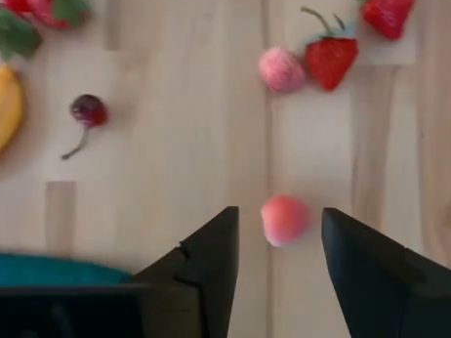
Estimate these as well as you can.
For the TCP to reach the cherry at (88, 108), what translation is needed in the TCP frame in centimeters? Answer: 12.0 cm to the left; 2.0 cm up; 11.2 cm forward
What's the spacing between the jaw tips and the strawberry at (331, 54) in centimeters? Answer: 12.8 cm
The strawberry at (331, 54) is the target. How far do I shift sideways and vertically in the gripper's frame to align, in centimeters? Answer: 3.8 cm to the right; 5.4 cm up
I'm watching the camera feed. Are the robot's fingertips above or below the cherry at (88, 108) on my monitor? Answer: below
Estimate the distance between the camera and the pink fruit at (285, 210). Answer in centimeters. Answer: 19.1 cm
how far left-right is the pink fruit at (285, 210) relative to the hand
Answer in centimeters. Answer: 0.9 cm to the right
